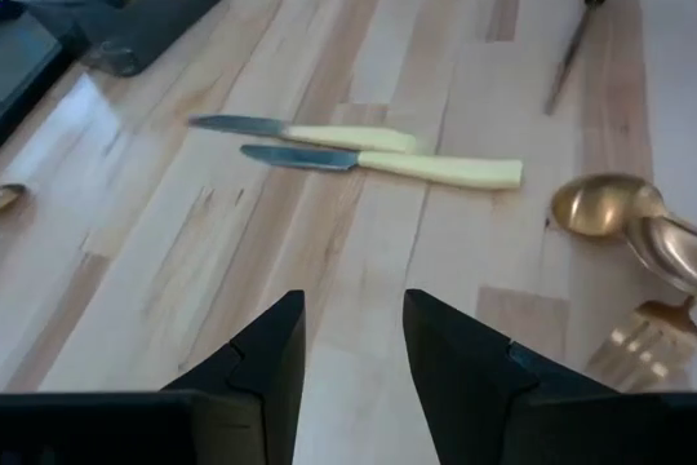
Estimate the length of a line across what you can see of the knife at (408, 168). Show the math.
Real span ≈ 19.4 cm
Opposite edges: (258, 159), (520, 176)
Apparent span = √((520 - 258)² + (176 - 159)²) = 263 px
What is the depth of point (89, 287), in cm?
31.3
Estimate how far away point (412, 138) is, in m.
0.314
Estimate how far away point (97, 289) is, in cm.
31.0
